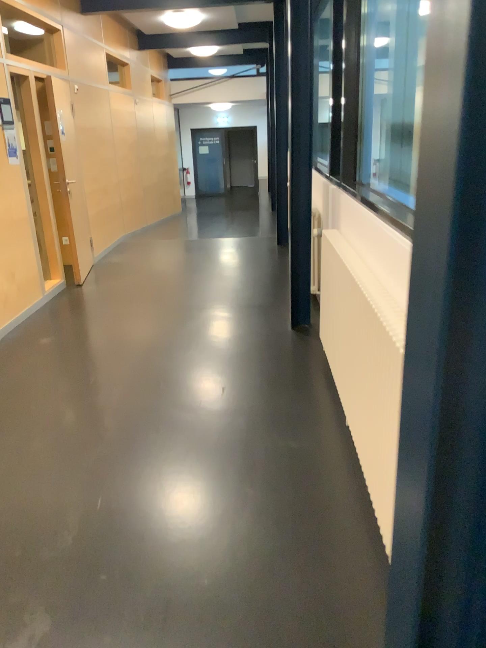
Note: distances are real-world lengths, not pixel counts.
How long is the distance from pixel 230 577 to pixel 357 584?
1.42ft

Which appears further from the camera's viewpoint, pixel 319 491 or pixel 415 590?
pixel 319 491

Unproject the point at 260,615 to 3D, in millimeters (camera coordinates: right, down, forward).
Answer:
(60, 955, 1715)

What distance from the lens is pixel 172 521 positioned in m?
2.13

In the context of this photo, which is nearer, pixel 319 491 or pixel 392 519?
pixel 392 519

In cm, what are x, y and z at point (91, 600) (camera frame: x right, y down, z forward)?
(-50, 95, 179)

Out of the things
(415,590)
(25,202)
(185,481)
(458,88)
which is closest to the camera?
(458,88)

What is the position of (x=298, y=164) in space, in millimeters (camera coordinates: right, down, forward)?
(391, -1048, 3686)

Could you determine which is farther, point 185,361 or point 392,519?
point 185,361

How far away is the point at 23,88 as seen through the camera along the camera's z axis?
4.50 m

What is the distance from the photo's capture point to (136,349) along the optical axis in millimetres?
3875

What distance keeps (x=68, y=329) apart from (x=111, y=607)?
2890mm

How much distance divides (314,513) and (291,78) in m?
2.76

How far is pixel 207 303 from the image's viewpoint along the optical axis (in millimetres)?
4789

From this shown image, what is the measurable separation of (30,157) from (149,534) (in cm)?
376

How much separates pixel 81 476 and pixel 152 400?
2.51 feet

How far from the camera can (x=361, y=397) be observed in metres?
2.21

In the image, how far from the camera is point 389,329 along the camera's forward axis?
6.16 feet

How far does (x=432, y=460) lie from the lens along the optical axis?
795 millimetres

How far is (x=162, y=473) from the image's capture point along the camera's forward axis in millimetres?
2445

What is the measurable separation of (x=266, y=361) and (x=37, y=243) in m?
2.57

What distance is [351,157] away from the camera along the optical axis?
373 cm

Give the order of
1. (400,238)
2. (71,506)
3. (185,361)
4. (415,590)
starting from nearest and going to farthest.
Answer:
(415,590)
(400,238)
(71,506)
(185,361)
